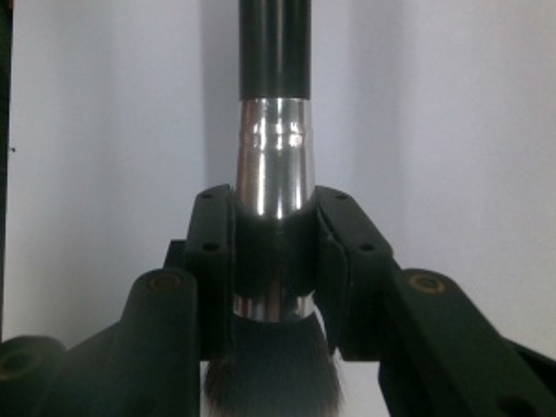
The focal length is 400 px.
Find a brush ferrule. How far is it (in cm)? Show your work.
Location: (275, 184)
Edge pixels: (272, 321), (277, 99)
Apparent size = sqrt((277 - 272)**2 + (321 - 99)**2) = 222 px
True size ~ 4.4 cm
Depth = focal length * true size / apparent size = 400 * 4.4 / 222 = 7.9 cm
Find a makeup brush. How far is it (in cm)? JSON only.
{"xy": [271, 379], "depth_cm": 7.5}
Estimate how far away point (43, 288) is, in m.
0.16
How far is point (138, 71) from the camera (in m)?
0.16
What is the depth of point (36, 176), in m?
0.16
